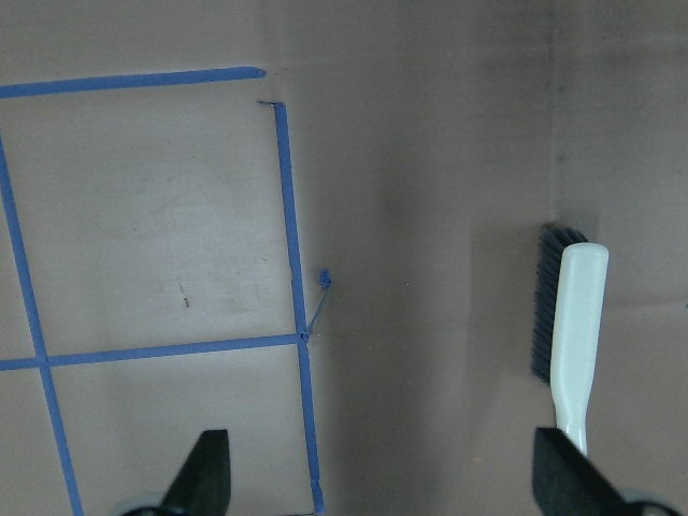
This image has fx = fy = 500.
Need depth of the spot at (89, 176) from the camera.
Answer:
That's 43.1 cm.
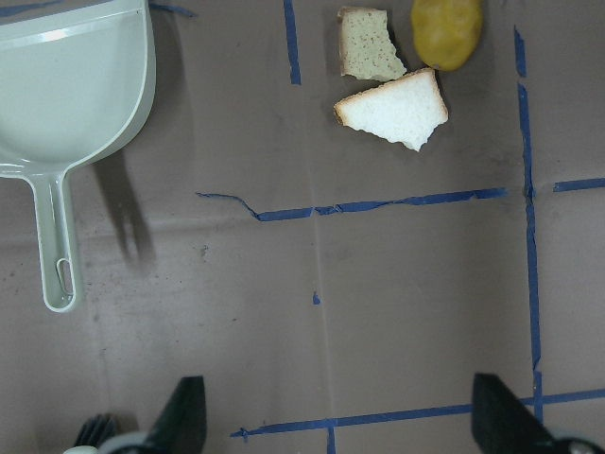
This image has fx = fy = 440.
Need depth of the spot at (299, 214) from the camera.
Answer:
That's 47.3 cm.
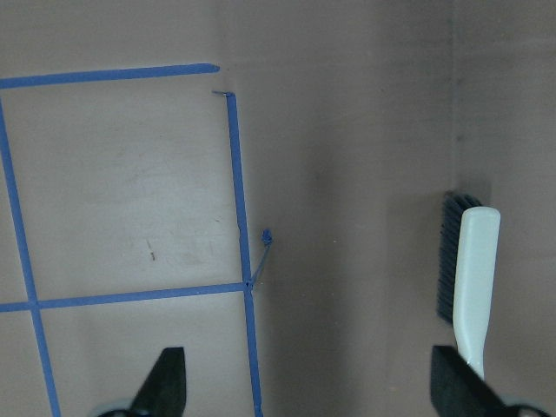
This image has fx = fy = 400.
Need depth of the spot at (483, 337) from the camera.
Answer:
That's 42.9 cm.
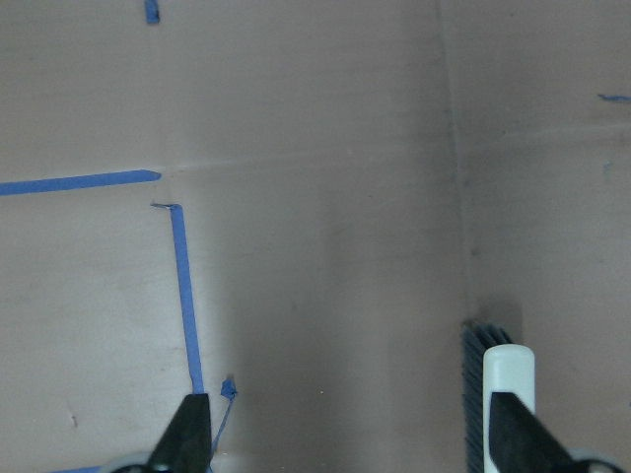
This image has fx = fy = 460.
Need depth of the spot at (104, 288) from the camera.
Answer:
That's 37.4 cm.
